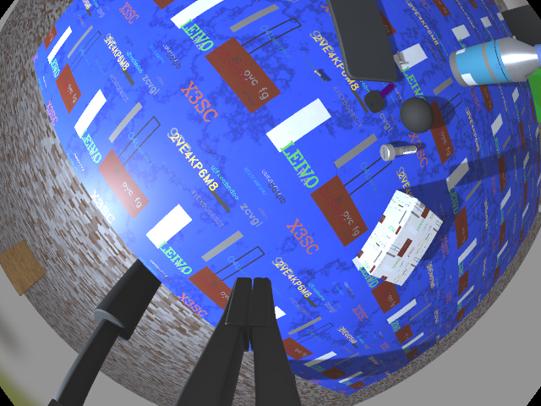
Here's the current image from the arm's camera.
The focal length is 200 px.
- camera-to-phone near <363, 41> distance: 6.3 inches.
- the box near <399, 238> camera distance: 7.6 inches.
- the bolt near <391, 151> distance from viewpoint: 7.5 inches.
- real distance the phone near <363, 41> to the bolt near <391, 151>: 5.2 inches.
